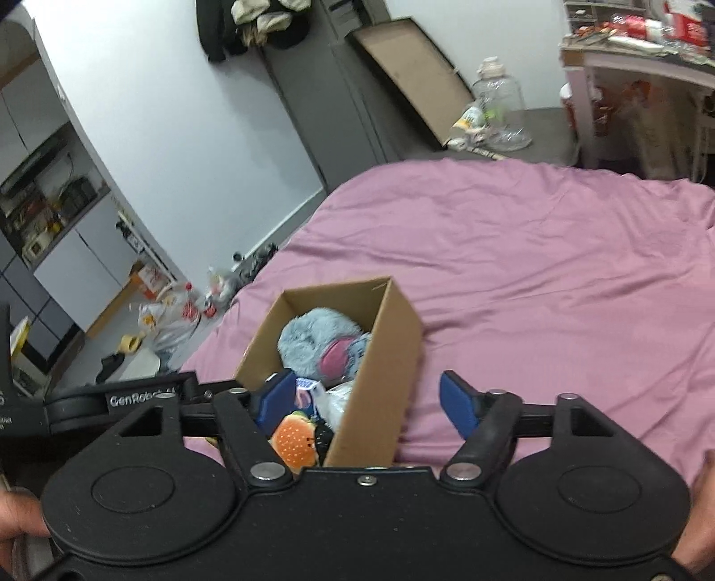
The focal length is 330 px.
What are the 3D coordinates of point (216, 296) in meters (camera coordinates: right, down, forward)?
(-0.640, 0.002, 1.324)

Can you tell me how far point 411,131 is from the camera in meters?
0.788

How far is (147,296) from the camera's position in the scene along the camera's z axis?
1629mm

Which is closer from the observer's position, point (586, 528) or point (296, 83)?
point (586, 528)

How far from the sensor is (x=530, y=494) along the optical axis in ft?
0.153

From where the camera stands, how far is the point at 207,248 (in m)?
1.352

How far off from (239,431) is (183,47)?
1.618 m

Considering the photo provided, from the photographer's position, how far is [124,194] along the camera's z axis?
1014 mm

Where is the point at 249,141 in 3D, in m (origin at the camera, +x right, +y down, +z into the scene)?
(-0.550, -0.719, 1.372)

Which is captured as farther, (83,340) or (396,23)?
(83,340)

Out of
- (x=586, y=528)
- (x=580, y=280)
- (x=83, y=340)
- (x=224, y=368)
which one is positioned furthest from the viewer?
(x=83, y=340)

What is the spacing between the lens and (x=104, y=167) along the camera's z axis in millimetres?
933

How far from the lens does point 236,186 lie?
4.569ft

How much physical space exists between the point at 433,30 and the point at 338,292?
3.268 ft

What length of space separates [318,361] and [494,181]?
42.8 centimetres

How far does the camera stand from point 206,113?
117.7 centimetres

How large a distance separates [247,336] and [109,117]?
3.852ft

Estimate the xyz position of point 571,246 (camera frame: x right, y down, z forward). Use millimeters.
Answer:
(263, -64, 370)

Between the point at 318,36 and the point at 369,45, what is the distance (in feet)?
1.881

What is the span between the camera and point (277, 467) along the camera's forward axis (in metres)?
0.057

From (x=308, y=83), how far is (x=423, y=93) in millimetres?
758

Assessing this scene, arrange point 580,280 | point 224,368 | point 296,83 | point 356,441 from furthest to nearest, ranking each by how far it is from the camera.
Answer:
point 296,83, point 224,368, point 580,280, point 356,441

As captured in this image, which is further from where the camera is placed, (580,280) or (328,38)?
(328,38)
